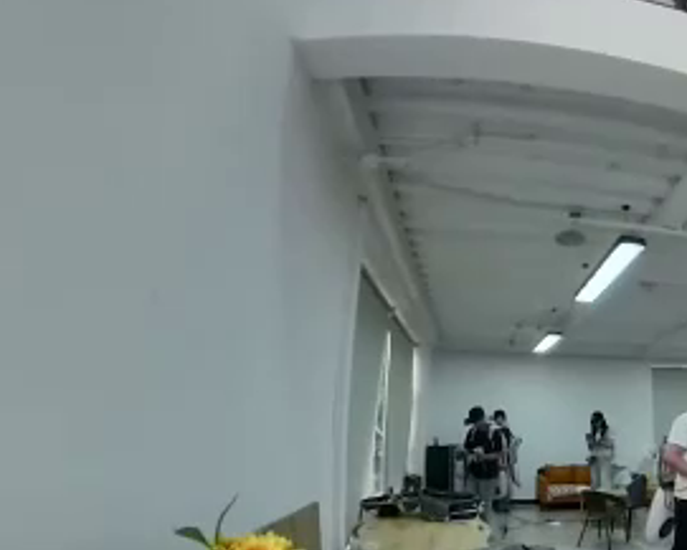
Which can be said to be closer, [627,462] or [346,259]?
[346,259]

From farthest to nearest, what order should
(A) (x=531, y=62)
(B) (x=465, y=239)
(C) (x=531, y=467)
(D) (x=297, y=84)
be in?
(C) (x=531, y=467) > (B) (x=465, y=239) > (D) (x=297, y=84) > (A) (x=531, y=62)

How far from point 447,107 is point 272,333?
138.6cm

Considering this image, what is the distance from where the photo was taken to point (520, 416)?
3.87 m

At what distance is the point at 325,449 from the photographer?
1.86 meters

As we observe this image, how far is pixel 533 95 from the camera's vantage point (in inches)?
66.65

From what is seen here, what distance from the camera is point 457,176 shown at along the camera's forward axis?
239.4 cm

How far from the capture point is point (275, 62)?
4.510ft

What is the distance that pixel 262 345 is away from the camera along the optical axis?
54.23 inches

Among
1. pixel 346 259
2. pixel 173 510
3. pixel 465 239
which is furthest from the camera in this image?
pixel 465 239

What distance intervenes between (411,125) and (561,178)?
960 millimetres

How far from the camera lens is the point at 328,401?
6.398 ft

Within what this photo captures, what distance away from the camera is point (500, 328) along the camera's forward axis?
4.60 metres

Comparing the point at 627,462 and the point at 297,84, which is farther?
the point at 627,462

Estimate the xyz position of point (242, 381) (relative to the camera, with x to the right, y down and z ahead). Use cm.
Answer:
(-32.6, 31.5, 123.9)

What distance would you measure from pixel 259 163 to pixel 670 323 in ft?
15.02

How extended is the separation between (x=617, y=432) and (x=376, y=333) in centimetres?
305.5

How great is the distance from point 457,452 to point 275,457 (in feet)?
10.82

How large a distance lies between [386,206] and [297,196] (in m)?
1.06

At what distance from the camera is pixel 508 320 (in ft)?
14.49

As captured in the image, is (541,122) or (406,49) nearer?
(406,49)

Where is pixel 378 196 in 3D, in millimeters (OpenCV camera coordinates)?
(197, -475, 2415)

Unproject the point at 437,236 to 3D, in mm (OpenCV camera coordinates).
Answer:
(733, -325, 3131)
